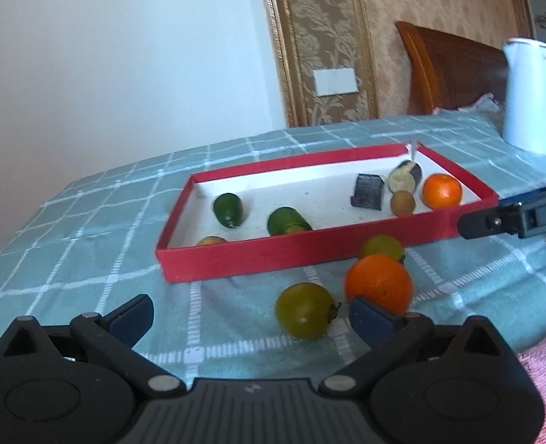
Okay, how far behind pixel x=129, y=314 does pixel x=98, y=198 sit in metres?
0.365 m
Pixel x=129, y=314 to pixel x=387, y=98, how far in metres?
1.286 m
Taking depth into account, what's the distance between pixel x=242, y=189 and pixel x=98, y=198 in metres?
0.285 m
Depth check: is pixel x=27, y=217 in front of pixel x=387, y=98 from the camera's point of view?
yes
checking depth order, pixel x=242, y=189 or pixel x=186, y=237 nearer the camera?
pixel x=186, y=237
Depth reading at pixel x=149, y=218 in metres?
0.364 m
